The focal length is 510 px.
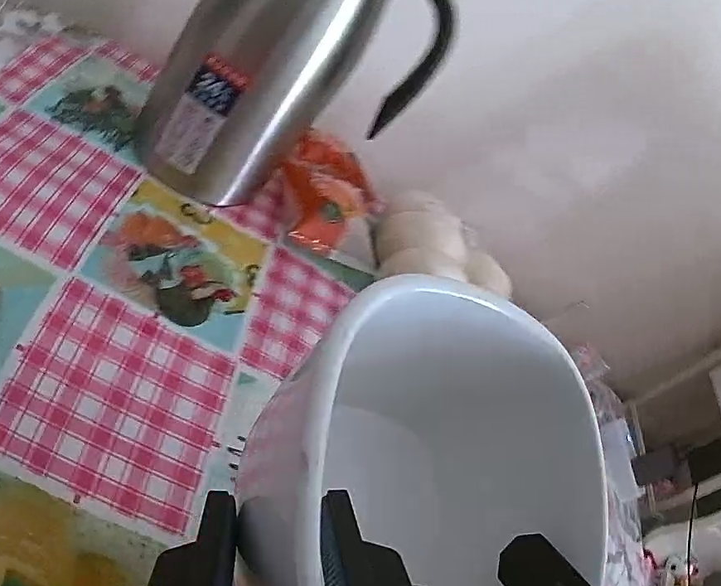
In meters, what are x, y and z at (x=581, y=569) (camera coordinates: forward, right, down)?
(0.128, 0.071, 0.079)

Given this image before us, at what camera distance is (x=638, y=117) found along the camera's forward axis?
1.672 feet

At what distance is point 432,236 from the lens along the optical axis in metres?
0.443

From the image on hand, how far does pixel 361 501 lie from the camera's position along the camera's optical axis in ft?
0.499

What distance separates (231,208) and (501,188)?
340 mm

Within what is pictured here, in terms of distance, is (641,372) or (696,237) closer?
(696,237)

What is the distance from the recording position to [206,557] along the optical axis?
80 millimetres

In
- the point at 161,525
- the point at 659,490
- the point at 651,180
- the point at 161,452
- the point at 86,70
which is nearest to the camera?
the point at 161,525

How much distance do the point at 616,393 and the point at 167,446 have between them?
815mm

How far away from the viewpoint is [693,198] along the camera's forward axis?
568 millimetres

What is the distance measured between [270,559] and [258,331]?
275 mm

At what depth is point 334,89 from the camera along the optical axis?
14.37 inches

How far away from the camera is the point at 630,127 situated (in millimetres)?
520

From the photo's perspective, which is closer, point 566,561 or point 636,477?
point 566,561

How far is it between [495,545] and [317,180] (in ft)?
1.126

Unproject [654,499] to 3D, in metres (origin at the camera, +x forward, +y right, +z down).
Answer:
(0.678, 0.493, 0.302)

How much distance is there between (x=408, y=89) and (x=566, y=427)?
10.35 inches

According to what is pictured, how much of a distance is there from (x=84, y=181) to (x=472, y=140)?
1.345 ft

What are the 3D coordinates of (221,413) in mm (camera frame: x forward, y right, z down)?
(293, -84, 72)

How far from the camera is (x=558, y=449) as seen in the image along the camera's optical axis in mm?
147

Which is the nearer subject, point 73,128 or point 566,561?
point 566,561

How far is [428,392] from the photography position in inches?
6.19

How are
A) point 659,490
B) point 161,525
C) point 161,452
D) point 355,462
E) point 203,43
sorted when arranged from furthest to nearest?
point 659,490
point 203,43
point 161,452
point 161,525
point 355,462
